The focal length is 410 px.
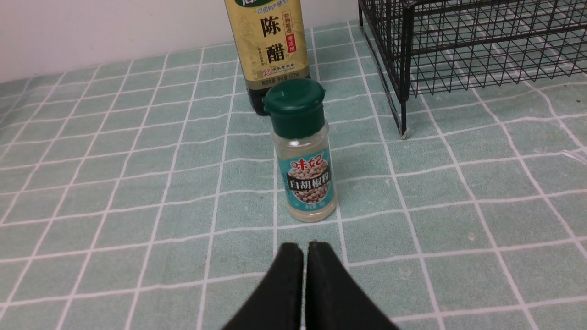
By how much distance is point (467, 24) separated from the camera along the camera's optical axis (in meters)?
0.501

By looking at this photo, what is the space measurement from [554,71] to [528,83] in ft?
0.113

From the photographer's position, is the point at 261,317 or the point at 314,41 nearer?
the point at 261,317

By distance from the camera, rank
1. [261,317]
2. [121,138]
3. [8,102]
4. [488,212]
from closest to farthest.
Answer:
[261,317]
[488,212]
[121,138]
[8,102]

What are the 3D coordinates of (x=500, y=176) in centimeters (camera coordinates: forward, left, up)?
(31.5, -15.5, -0.5)

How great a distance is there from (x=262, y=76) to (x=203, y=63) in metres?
0.166

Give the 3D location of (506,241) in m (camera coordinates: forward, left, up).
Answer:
(0.272, -0.137, -0.047)

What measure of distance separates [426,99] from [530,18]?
212 millimetres

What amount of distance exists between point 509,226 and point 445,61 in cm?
22.6

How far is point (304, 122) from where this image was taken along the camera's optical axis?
251mm

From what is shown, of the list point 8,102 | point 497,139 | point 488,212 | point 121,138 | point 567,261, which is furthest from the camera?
point 8,102

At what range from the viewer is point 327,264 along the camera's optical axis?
0.324 ft

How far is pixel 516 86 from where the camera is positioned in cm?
39.7

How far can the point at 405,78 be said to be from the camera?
32.8 cm

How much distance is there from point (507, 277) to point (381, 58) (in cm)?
29.1

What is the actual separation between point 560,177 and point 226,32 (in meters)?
0.425

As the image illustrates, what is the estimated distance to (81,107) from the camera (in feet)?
1.589

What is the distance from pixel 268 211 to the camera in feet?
1.055

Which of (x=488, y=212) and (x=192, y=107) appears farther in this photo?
(x=192, y=107)

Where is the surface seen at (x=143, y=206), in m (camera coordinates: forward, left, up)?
(0.346, 0.127, -0.030)

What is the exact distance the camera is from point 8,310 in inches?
11.26

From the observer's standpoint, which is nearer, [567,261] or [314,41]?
[567,261]

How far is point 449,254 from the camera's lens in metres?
0.271
